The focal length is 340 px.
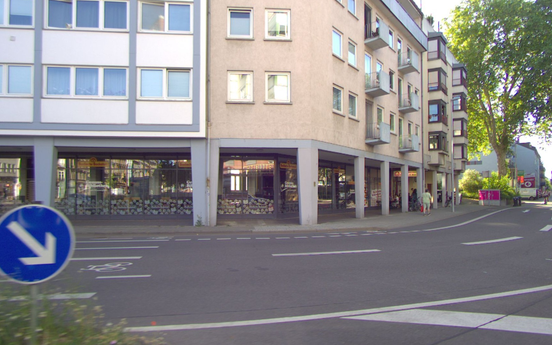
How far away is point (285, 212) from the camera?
18.8 meters

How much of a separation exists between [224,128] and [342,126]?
21.3 ft

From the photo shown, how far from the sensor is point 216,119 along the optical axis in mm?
14806

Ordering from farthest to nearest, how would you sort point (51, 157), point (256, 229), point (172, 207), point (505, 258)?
point (172, 207) → point (51, 157) → point (256, 229) → point (505, 258)

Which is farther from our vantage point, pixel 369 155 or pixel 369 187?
pixel 369 187

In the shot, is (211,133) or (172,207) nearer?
(211,133)

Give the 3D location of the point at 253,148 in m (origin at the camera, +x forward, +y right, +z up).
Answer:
(17.96, -1.23, 1.22)

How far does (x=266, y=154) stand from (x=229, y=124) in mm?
6161

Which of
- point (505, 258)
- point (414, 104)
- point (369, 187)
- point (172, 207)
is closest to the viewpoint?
point (505, 258)

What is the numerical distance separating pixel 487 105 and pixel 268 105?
48.3 meters

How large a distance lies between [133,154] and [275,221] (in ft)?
36.1

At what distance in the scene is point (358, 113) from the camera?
19.5 meters

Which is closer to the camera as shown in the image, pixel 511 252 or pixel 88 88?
pixel 511 252

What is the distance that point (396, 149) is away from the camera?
24.2 metres

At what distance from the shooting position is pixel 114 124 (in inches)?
543

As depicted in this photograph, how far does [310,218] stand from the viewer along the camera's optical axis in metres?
15.2

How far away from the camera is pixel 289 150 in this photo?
19.1 m

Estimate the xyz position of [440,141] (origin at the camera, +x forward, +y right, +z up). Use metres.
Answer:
(30.58, 14.52, 2.63)

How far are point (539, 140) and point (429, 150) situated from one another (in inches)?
1578

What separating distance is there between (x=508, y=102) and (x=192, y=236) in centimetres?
4580

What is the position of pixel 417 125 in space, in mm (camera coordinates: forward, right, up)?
(28239, 11531, 3656)

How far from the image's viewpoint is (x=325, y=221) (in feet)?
47.3

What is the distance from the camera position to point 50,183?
14.1 m
